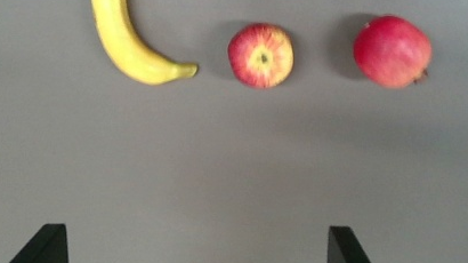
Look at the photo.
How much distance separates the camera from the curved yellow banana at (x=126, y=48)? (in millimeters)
500 millimeters
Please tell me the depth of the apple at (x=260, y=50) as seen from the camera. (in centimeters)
46.7 centimeters
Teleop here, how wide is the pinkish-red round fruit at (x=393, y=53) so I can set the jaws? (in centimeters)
8.3 centimeters
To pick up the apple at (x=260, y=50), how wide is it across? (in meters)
0.068 meters
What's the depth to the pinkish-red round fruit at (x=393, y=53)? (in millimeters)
453 millimeters
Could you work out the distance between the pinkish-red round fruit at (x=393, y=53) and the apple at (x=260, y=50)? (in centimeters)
13.6 centimeters
